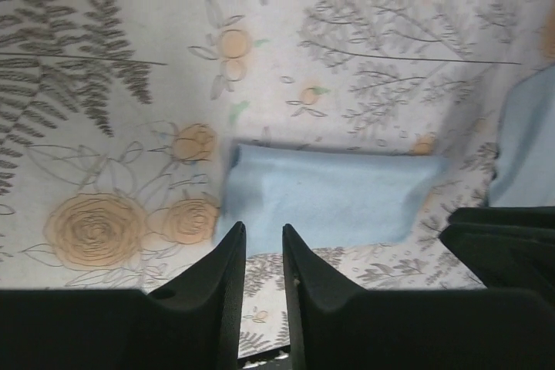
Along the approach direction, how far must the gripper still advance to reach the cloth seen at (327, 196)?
Looks like 0.035 meters.
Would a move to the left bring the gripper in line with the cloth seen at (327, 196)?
No
